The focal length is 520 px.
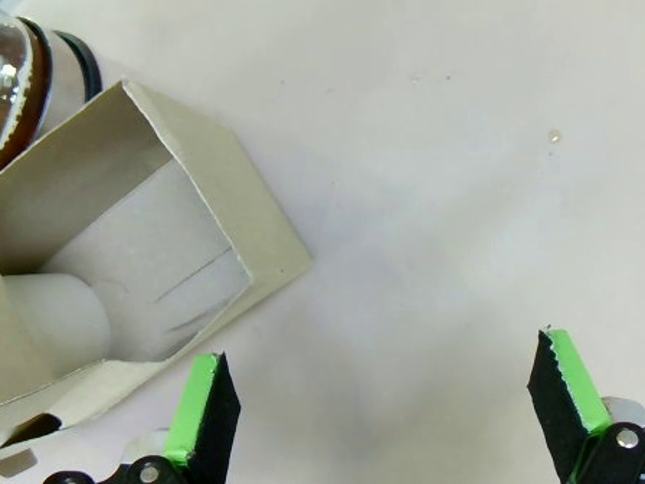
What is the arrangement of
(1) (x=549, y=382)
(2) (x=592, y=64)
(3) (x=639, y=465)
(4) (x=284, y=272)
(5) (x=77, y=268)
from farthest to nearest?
(5) (x=77, y=268), (2) (x=592, y=64), (4) (x=284, y=272), (1) (x=549, y=382), (3) (x=639, y=465)

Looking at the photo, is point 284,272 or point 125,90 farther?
point 284,272

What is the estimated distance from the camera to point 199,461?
10.5 cm

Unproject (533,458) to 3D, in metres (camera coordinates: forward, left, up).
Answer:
(0.221, -0.099, -0.105)

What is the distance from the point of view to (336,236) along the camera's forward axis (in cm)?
24.3

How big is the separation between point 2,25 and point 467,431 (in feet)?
0.945

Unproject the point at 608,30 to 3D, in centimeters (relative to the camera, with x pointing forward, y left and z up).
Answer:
(21.8, -14.2, 10.5)

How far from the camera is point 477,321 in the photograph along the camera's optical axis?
0.751 feet

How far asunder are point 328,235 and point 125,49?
0.521 ft

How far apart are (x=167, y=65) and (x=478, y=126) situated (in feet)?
0.543

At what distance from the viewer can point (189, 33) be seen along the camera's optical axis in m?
0.262

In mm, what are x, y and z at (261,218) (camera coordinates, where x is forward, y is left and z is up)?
(205, 24, 9)

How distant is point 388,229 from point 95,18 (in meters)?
0.215

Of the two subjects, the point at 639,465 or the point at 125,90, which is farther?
the point at 125,90

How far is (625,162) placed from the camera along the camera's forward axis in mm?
216

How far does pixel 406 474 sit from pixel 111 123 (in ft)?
0.676

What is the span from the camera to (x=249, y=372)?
24.9cm

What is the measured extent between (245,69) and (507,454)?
22.9 centimetres

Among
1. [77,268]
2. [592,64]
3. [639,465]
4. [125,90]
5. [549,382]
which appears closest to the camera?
[639,465]

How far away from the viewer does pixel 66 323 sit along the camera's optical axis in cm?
22.3

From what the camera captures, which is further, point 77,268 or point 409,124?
point 77,268

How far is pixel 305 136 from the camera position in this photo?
24.7 cm

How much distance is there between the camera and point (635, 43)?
0.215 m
